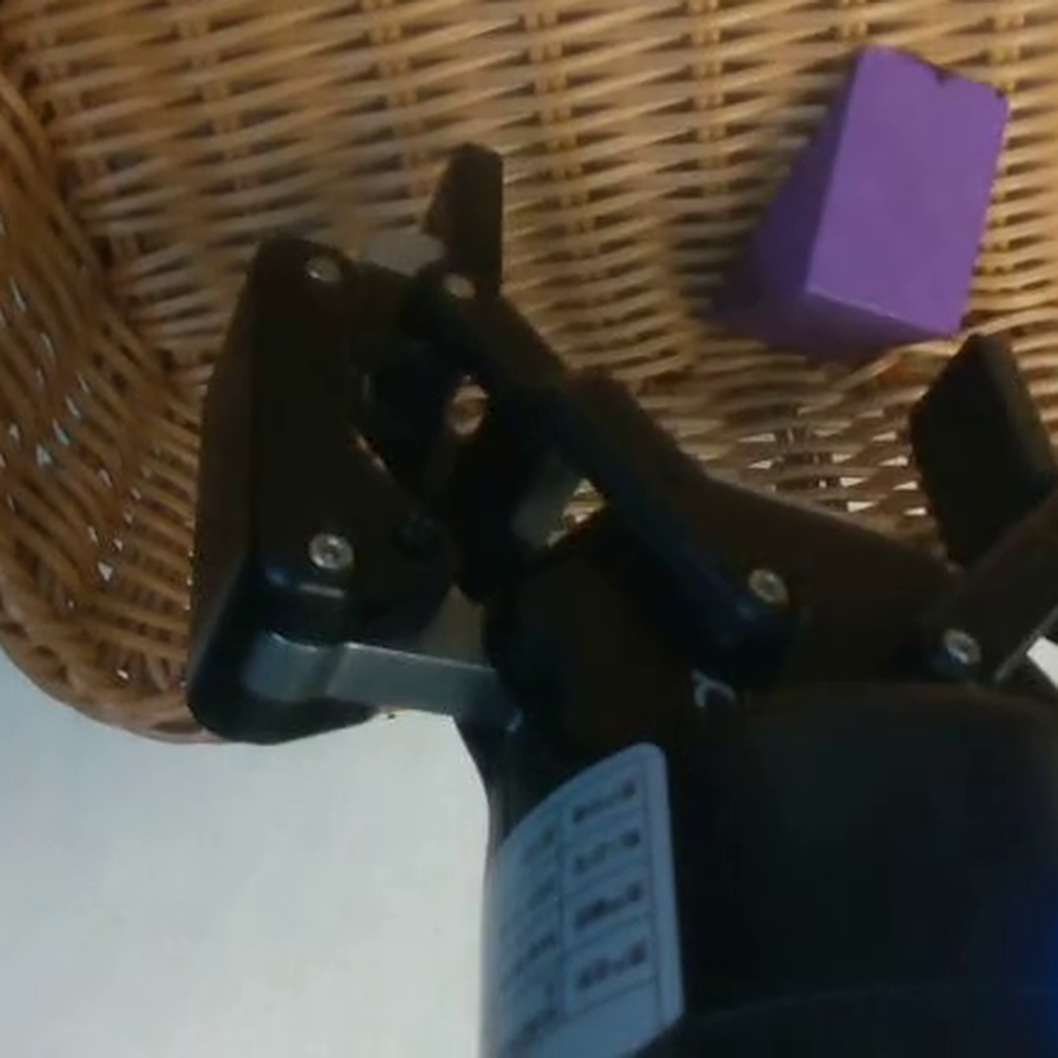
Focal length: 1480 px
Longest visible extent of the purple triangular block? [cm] 5.5
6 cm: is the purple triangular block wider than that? Nope
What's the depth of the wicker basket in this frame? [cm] 25.1
